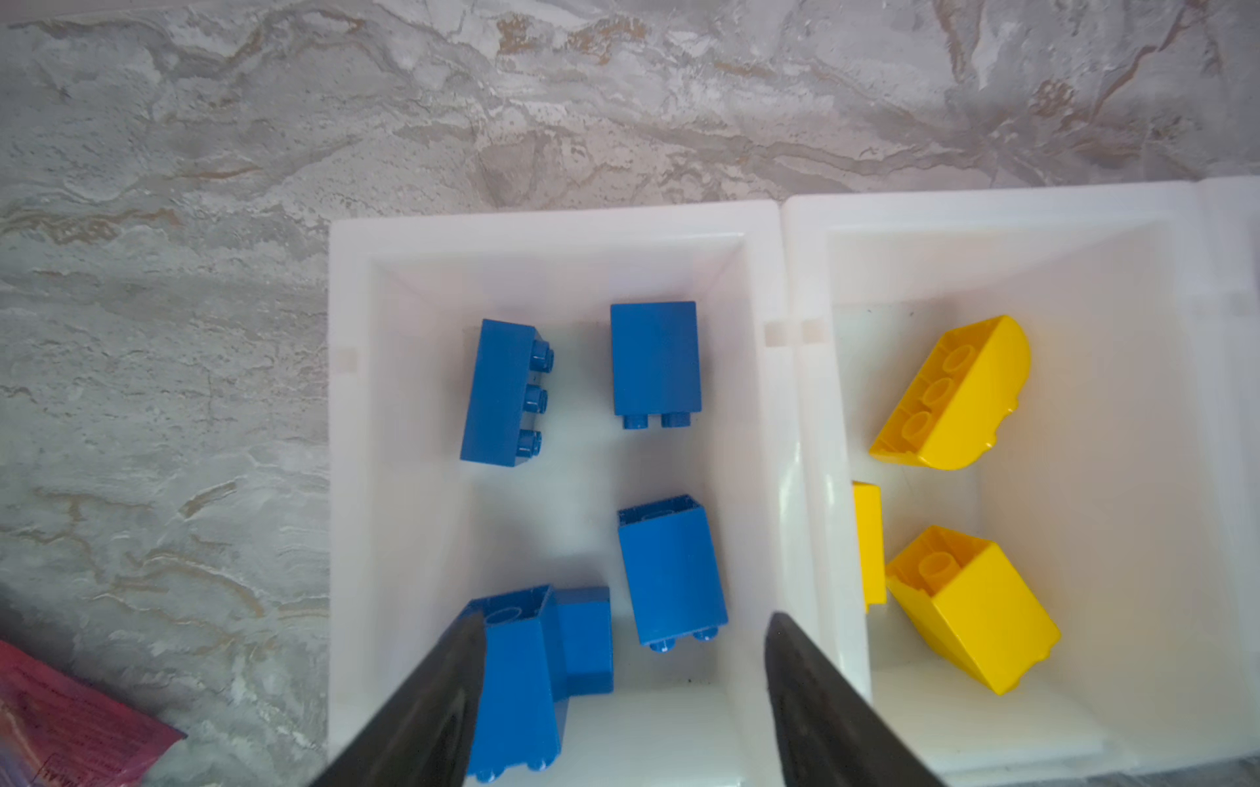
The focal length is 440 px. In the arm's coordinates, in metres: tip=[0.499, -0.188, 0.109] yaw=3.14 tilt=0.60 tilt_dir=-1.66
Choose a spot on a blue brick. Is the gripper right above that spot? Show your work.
Blue brick: pixel (662, 531)
Going straight down, the gripper lands at: (612, 545)
Error right in the image ~ 0.016 m
Error up in the image ~ 0.011 m
Image right, in the arm's axes = (cos(yaw), sin(yaw)) = (cos(3.14), sin(3.14)) = (-1.000, 0.002)
Image up, in the arm's axes = (-sin(yaw), cos(yaw)) = (-0.002, -1.000)
Move = error right * image right + error up * image up = 0.016 * (-1.000, 0.002) + 0.011 * (-0.002, -1.000) = (-0.016, -0.011) m
New position = tip + move = (0.499, -0.188) + (-0.016, -0.011) = (0.483, -0.199) m
Length of the move = sqrt((-0.016)**2 + (-0.011)**2) = 0.019 m
Lined up (within 0.02 m)? 0.019 < 0.02, so yes
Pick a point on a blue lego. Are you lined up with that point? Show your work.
Blue lego: pixel (653, 329)
Going straight down, the gripper lands at: (612, 545)
Error right in the image ~ 0.014 m
Error up in the image ~ 0.078 m
Image right, in the arm's axes = (cos(yaw), sin(yaw)) = (cos(3.14), sin(3.14)) = (-1.000, 0.002)
Image up, in the arm's axes = (-sin(yaw), cos(yaw)) = (-0.002, -1.000)
Move = error right * image right + error up * image up = 0.014 * (-1.000, 0.002) + 0.078 * (-0.002, -1.000) = (-0.014, -0.078) m
New position = tip + move = (0.499, -0.188) + (-0.014, -0.078) = (0.485, -0.266) m
Length of the move = sqrt((-0.014)**2 + (-0.078)**2) = 0.079 m
Lined up (within 0.02 m)? 0.079 >= 0.02, so no
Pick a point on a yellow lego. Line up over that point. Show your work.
Yellow lego: pixel (938, 433)
Going straight down, the gripper lands at: (612, 545)
Error right in the image ~ 0.119 m
Error up in the image ~ 0.042 m
Image right, in the arm's axes = (cos(yaw), sin(yaw)) = (cos(3.14), sin(3.14)) = (-1.000, 0.002)
Image up, in the arm's axes = (-sin(yaw), cos(yaw)) = (-0.002, -1.000)
Move = error right * image right + error up * image up = 0.119 * (-1.000, 0.002) + 0.042 * (-0.002, -1.000) = (-0.119, -0.042) m
New position = tip + move = (0.499, -0.188) + (-0.119, -0.042) = (0.380, -0.230) m
Length of the move = sqrt((-0.119)**2 + (-0.042)**2) = 0.126 m
Already lined up (within 0.02 m)? 0.126 >= 0.02, so no
